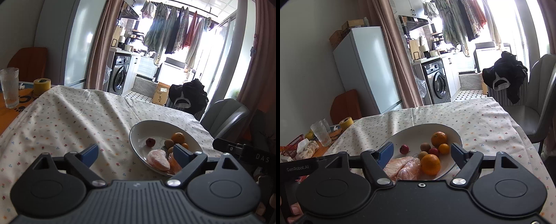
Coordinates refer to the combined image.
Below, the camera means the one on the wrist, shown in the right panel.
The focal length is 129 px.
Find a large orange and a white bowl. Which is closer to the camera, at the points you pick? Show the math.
Large orange: pixel (430, 164), depth ≈ 22.4 cm
White bowl: pixel (418, 129), depth ≈ 36.7 cm
Compare the depths: 22.4 < 36.7
Closer to the camera: large orange
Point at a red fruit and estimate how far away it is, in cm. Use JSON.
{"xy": [404, 148], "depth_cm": 31.5}
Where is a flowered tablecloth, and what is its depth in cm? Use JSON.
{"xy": [487, 120], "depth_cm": 35.3}
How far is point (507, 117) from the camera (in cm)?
33.1
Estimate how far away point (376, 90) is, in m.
1.118
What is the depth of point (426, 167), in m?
0.225
